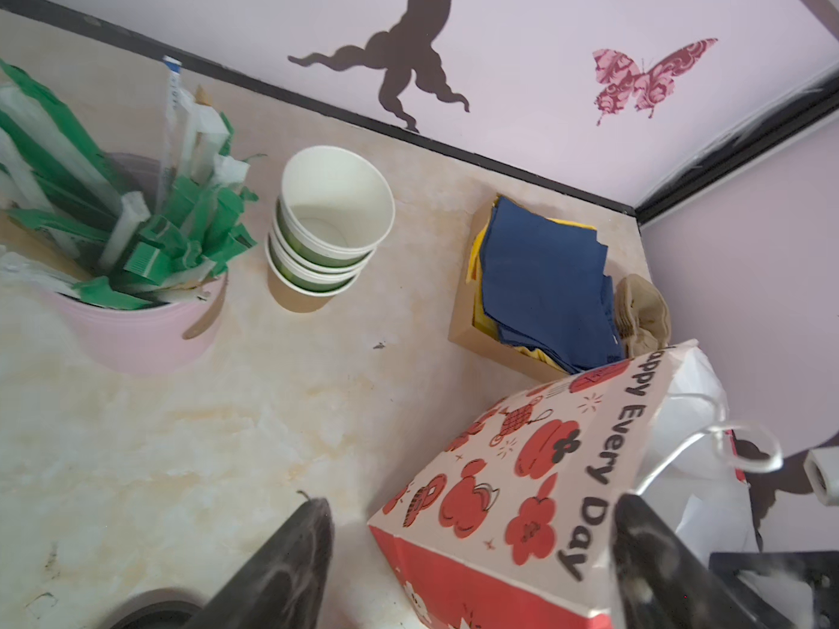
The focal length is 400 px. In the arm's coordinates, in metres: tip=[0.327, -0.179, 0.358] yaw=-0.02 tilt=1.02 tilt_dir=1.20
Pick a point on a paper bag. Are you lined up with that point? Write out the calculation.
Paper bag: pixel (492, 536)
Where the gripper would land, going straight down: (275, 512)
Offset right in the picture ≈ 0.092 m
Offset up in the picture ≈ -0.010 m
Picture right, in the arm's axes = (cos(yaw), sin(yaw)) = (cos(-0.02), sin(-0.02)) = (1.000, -0.020)
Picture up, in the arm's axes = (-sin(yaw), cos(yaw)) = (0.020, 1.000)
Move = offset right × picture right + offset up × picture up = 0.092 × (1.000, -0.020) + (-0.010) × (0.020, 1.000) = (0.092, -0.012) m
Goal = tip + move = (0.327, -0.179) + (0.092, -0.012) = (0.419, -0.191) m
Length of the move = √(0.092² + (-0.012)²) = 0.093 m
Lined up (within 0.02 m)? 0.093 ≥ 0.02, so no
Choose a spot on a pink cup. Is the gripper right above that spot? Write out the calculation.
Pink cup: pixel (152, 341)
Where the gripper would land, going straight down: (275, 512)
Offset right in the picture ≈ -0.111 m
Offset up in the picture ≈ 0.102 m
Picture right, in the arm's axes = (cos(yaw), sin(yaw)) = (cos(-0.02), sin(-0.02)) = (1.000, -0.020)
Picture up, in the arm's axes = (-sin(yaw), cos(yaw)) = (0.020, 1.000)
Move = offset right × picture right + offset up × picture up = -0.111 × (1.000, -0.020) + 0.102 × (0.020, 1.000) = (-0.109, 0.104) m
Goal = tip + move = (0.327, -0.179) + (-0.109, 0.104) = (0.218, -0.075) m
Length of the move = √((-0.109)² + 0.104²) = 0.151 m
Lined up (within 0.02 m)? 0.151 ≥ 0.02, so no
